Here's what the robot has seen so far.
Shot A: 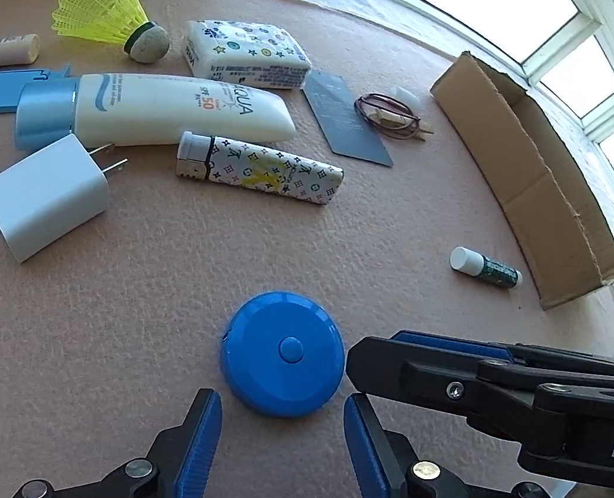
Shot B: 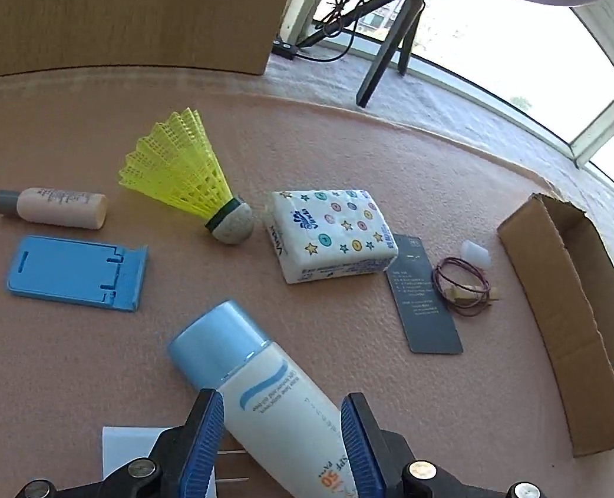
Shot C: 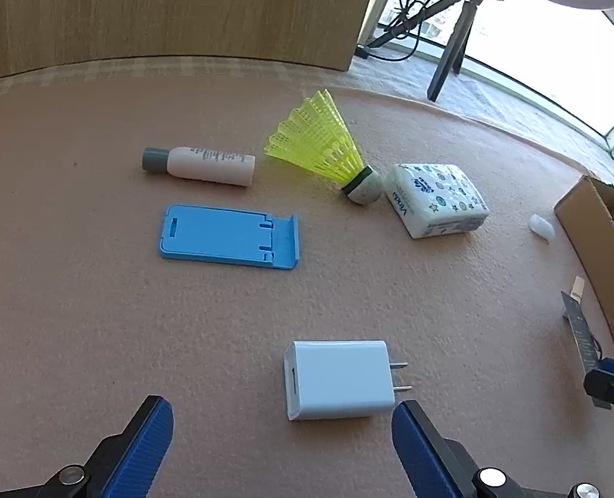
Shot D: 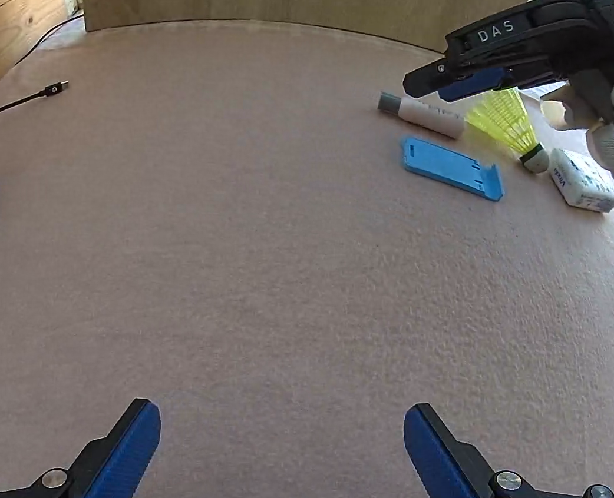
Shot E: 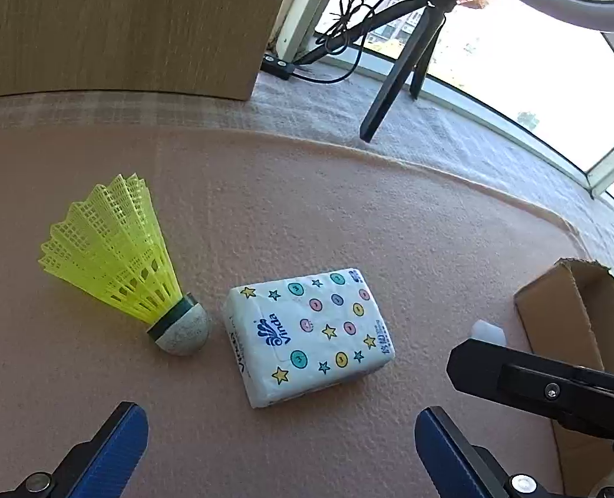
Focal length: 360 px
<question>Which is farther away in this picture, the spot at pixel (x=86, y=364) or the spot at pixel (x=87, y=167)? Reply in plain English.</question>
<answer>I'd go with the spot at pixel (x=87, y=167).</answer>
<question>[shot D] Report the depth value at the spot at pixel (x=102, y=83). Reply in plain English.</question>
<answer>I'd estimate 271 mm.</answer>
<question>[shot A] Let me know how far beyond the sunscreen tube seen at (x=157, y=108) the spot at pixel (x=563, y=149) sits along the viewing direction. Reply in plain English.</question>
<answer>Something like 218 mm.</answer>
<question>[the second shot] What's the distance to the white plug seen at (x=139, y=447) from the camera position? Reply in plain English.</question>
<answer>Roughly 115 mm from the viewpoint.</answer>
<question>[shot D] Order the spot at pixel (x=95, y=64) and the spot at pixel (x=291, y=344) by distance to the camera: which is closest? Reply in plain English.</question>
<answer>The spot at pixel (x=291, y=344) is in front.</answer>
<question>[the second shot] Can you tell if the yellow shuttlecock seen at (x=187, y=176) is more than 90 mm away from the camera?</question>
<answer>Yes</answer>
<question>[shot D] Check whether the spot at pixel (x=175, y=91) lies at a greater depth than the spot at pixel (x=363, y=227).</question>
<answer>Yes</answer>
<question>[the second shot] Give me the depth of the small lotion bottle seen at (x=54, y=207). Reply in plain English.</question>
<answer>About 164 mm from the camera.</answer>
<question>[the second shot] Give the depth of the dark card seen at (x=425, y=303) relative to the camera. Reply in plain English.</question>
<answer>About 248 mm from the camera.</answer>
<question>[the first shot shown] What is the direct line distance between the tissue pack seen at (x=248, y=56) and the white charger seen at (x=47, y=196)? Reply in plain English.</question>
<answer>It comes to 141 mm.</answer>
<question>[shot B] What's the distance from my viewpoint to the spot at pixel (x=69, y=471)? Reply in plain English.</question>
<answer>Roughly 112 mm.</answer>
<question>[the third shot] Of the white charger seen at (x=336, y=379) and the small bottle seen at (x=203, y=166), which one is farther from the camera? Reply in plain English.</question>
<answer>The small bottle lies farther out.</answer>
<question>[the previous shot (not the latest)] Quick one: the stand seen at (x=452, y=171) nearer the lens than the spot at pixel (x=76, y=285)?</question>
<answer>No</answer>
